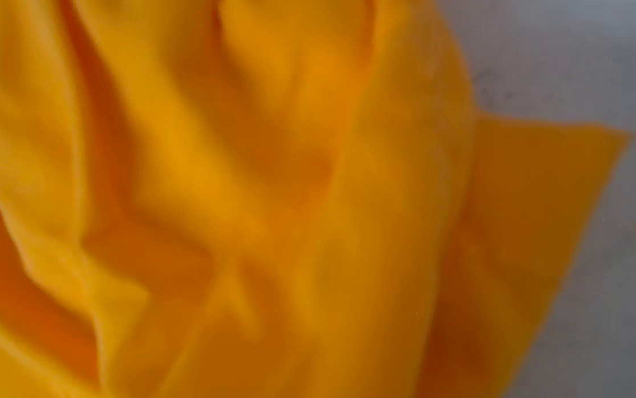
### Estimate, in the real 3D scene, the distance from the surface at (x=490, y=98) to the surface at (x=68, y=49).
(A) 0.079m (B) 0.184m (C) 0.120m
A

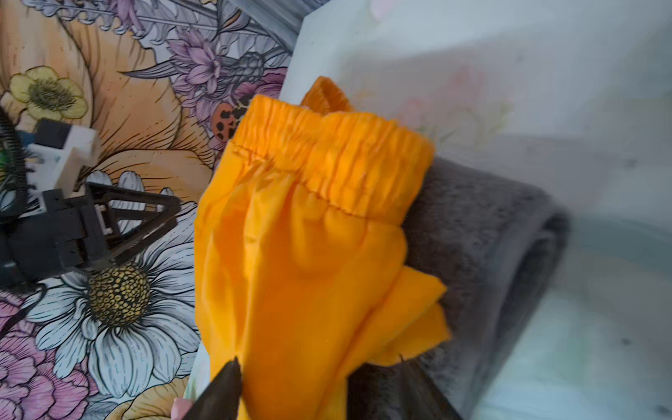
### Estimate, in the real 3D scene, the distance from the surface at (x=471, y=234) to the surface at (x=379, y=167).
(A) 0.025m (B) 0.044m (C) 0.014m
B

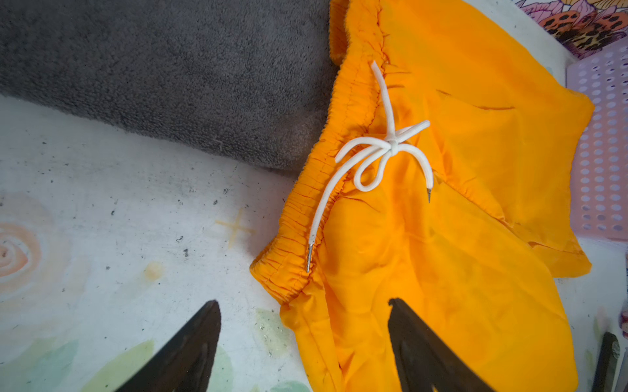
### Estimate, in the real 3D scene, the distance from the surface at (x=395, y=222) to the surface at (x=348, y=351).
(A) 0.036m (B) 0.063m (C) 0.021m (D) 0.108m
D

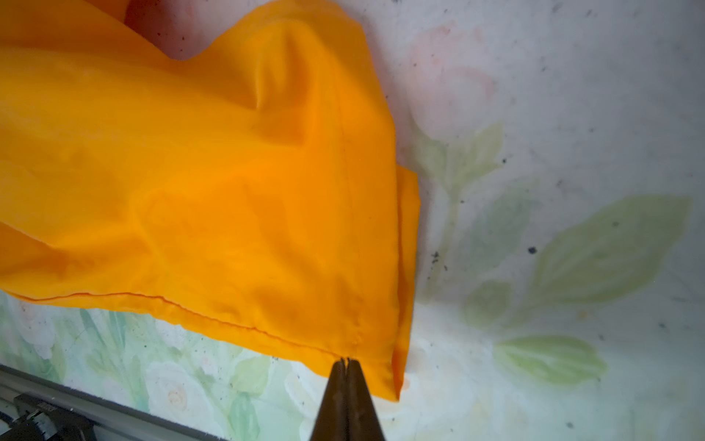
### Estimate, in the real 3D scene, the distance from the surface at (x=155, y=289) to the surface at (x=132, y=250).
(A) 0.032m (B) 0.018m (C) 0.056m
A

